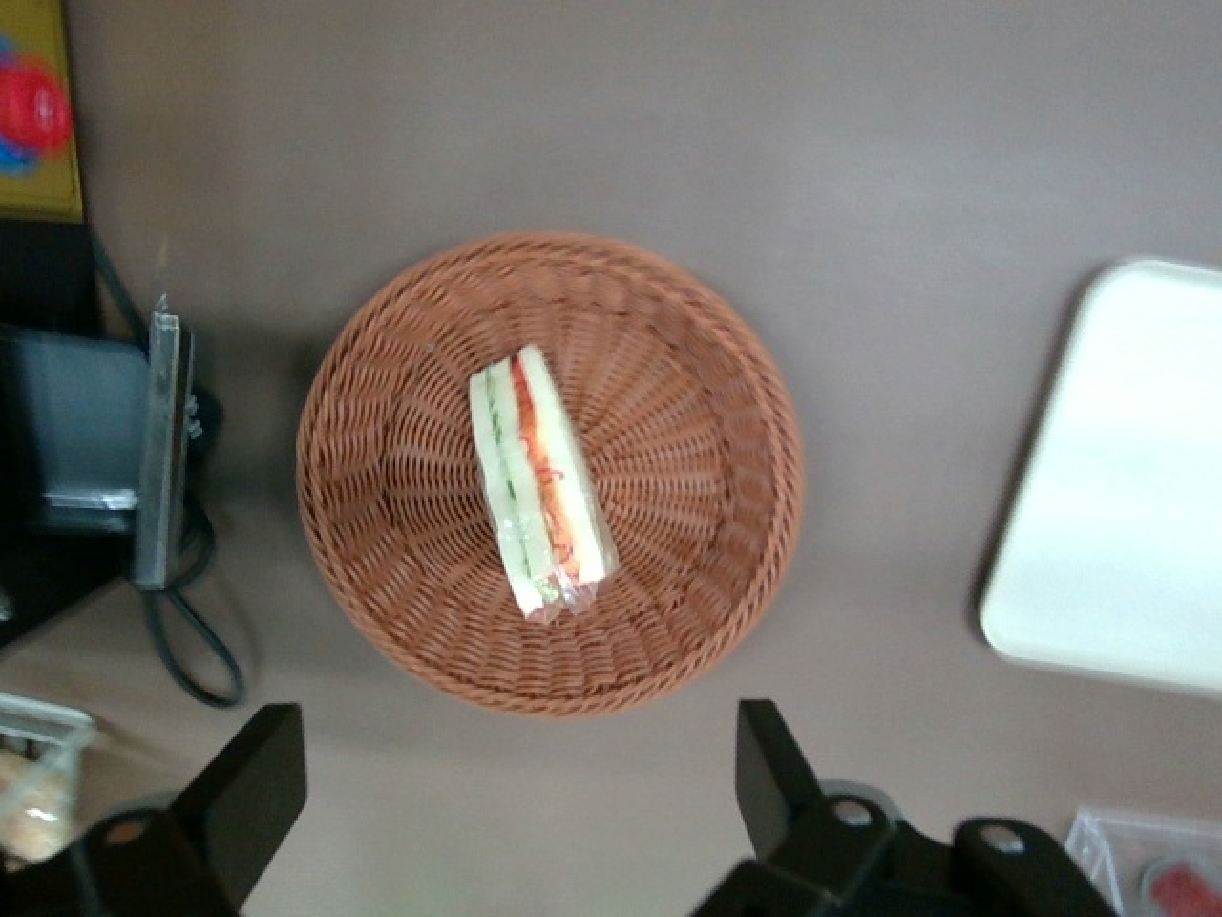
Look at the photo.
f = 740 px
Q: From the gripper camera's point of view, where exactly is the triangular sandwich? Please answer with x, y, z in inches using the axes x right, y down, z forward.
A: (-1.6, 0.3, 15.7)
